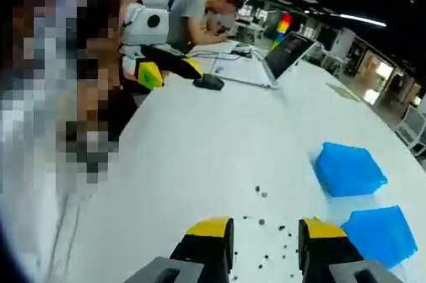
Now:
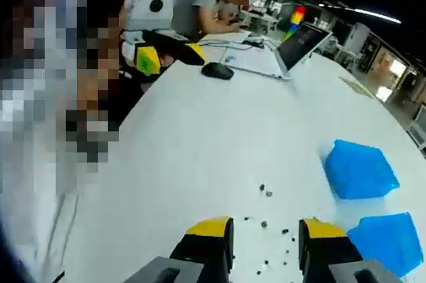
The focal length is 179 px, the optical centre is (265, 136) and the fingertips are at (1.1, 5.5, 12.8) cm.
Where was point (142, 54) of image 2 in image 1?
[144, 69]
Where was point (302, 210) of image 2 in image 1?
[298, 210]
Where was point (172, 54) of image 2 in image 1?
[171, 69]
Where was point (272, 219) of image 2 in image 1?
[268, 217]
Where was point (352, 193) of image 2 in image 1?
[342, 191]
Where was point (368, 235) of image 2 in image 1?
[360, 228]
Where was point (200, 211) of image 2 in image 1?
[200, 213]
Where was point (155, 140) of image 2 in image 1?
[154, 149]
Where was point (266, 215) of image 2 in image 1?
[263, 214]
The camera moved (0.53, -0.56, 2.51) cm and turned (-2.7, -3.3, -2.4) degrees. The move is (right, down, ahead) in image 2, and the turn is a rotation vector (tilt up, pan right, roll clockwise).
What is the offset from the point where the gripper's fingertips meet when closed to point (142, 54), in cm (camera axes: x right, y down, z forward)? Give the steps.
In image 1: (144, 69)
Lens distortion: too large to triangulate
Depth by eye ≈ 15.9 cm
Right of the camera ≈ -14.7 cm
Down from the camera ≈ -9.8 cm
Offset = (right, down, depth) - fingertips = (-14.7, -9.8, 15.9) - (1.1, 5.5, 12.8) = (-15.8, -15.3, 3.1) cm
Would closing now pinch that exact spot? no
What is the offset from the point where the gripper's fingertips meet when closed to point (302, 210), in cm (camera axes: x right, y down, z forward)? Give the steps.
In image 1: (298, 210)
Lens distortion: small
Without the rotation = (298, 210) rotated by (2.7, 3.3, 2.4) degrees = (305, 203)
Disparity in y = 203 - 210 = -7 px, too small to triangulate
Depth by eye ≈ 26.9 cm
Right of the camera ≈ 6.0 cm
Down from the camera ≈ 12.2 cm
Offset = (right, down, depth) - fingertips = (6.0, 12.2, 26.9) - (1.1, 5.5, 12.8) = (4.9, 6.7, 14.1) cm
Would closing now pinch that exact spot? no
